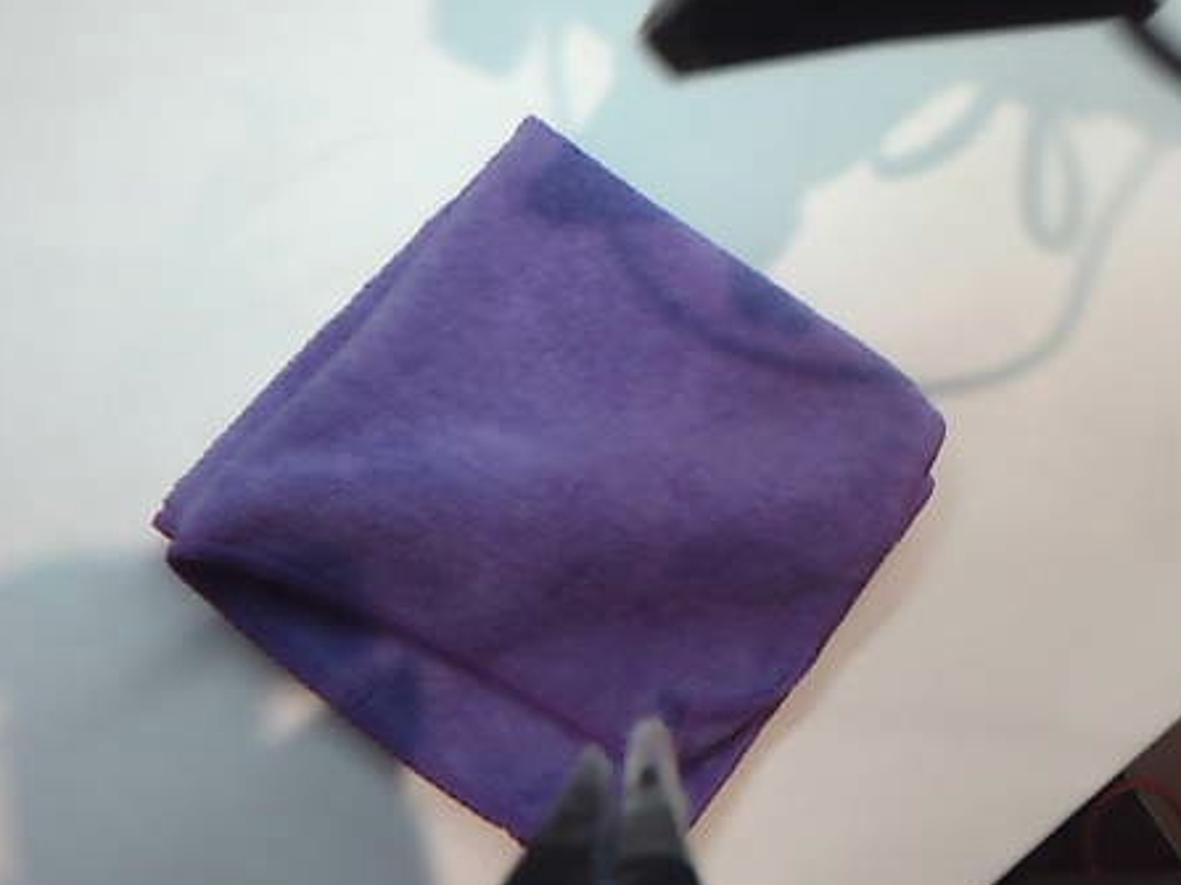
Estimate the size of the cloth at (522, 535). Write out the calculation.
Actual size ≈ 15.3 cm
Endpoints: (373, 734), (730, 259)
Apparent size = √((730 - 373)² + (734 - 259)²) = 594 px
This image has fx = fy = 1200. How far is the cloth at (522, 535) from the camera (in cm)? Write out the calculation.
Depth = focal length · actual size / apparent size = 1200 · 15.3 / 594 = 30.9 cm
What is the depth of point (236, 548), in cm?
27.3
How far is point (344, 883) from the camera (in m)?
0.285
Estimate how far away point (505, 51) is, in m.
0.362
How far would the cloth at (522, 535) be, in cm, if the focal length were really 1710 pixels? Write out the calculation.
Depth = focal length · actual size / apparent size = 1710 · 15.3 / 594 = 44.0 cm
